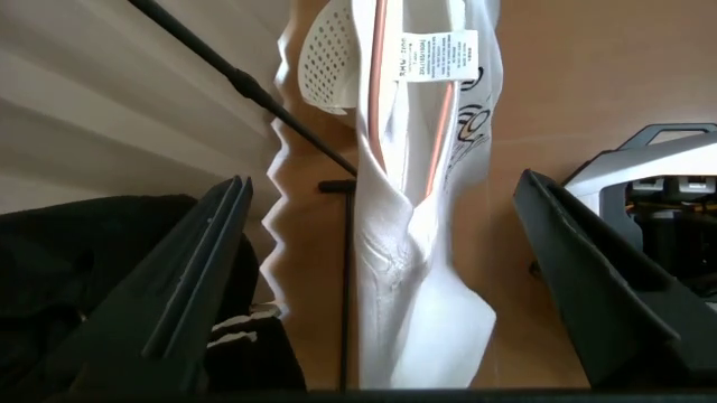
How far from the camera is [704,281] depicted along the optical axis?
0.808 m

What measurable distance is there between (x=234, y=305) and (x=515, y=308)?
35.66 inches

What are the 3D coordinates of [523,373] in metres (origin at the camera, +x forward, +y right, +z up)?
(1.064, 0.506, -0.515)

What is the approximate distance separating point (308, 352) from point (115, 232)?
0.994 m

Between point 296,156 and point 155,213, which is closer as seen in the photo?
point 155,213

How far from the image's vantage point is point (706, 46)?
1.070 m

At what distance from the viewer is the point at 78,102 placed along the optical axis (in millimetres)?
696

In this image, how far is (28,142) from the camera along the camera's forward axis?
616mm

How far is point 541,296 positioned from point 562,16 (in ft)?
3.128

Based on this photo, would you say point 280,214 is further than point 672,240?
Yes

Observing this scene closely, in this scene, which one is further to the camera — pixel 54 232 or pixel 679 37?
pixel 679 37

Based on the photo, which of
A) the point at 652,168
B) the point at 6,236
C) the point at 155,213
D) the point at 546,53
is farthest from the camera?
the point at 546,53

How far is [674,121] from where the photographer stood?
1066mm

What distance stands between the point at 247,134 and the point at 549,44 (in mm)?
1092

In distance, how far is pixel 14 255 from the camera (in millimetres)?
378

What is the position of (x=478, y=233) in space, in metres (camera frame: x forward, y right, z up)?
(1.194, 0.412, -0.106)

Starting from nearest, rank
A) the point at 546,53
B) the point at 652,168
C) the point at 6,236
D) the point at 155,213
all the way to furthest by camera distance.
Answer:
the point at 6,236 < the point at 155,213 < the point at 652,168 < the point at 546,53

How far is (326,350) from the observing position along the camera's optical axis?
129.3 cm

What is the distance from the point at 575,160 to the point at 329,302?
95.8 cm

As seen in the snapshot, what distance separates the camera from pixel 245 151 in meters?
1.249

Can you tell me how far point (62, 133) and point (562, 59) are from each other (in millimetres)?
1411

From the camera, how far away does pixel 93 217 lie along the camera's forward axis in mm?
477

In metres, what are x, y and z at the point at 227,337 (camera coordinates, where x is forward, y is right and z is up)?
(0.458, -0.162, -0.174)
